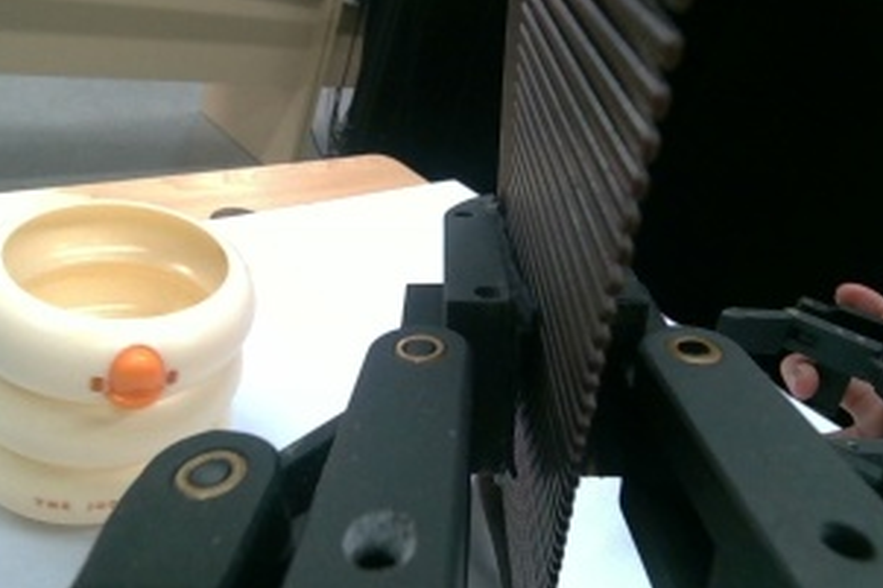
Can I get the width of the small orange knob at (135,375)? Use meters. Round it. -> Around 0.02 m across.
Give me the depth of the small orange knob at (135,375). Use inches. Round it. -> That's 8 in.
